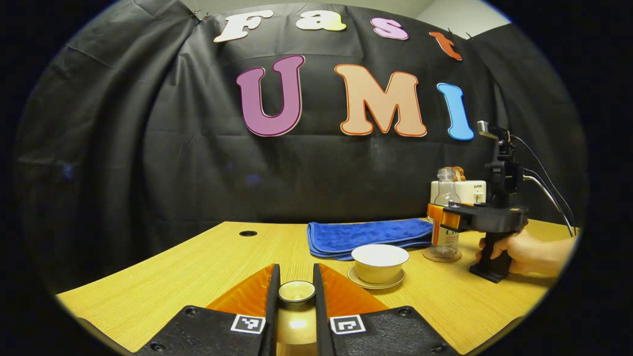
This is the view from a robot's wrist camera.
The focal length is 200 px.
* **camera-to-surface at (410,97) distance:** 632 millimeters
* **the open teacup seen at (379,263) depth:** 235 millimeters
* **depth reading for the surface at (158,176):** 490 millimeters
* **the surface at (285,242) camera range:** 461 millimeters
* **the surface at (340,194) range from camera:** 656 millimeters
